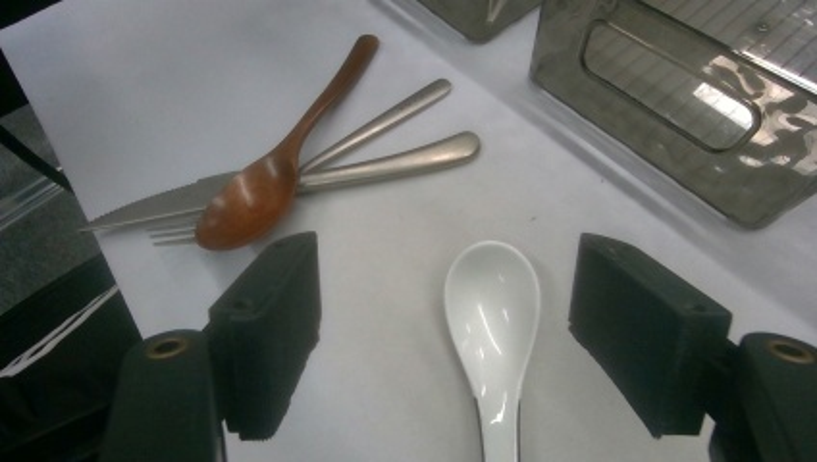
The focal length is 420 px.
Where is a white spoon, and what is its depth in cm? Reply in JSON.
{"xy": [492, 282], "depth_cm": 19.4}
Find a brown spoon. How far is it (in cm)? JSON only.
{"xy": [251, 205], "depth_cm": 21.2}
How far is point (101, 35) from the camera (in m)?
0.323
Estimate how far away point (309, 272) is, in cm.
9.3
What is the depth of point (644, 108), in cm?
20.3
